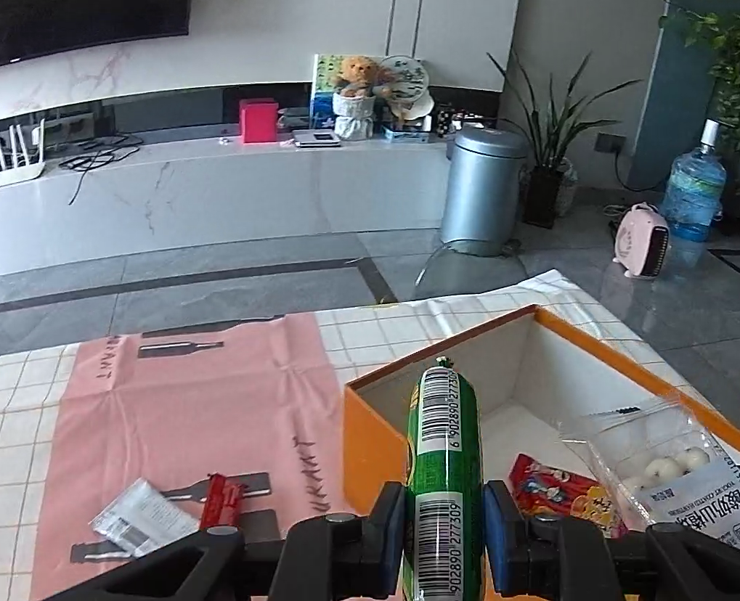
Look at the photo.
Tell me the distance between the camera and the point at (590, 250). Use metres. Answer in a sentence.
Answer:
Its depth is about 1.98 m.
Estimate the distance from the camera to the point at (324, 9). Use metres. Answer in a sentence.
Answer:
I'd say 1.70 m.
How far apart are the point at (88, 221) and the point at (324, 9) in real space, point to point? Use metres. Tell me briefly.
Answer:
approx 1.05 m
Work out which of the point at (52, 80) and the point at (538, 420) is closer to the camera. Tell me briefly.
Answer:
Looks like the point at (538, 420).
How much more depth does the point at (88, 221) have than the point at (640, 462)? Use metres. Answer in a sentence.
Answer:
I'd say 1.41 m.
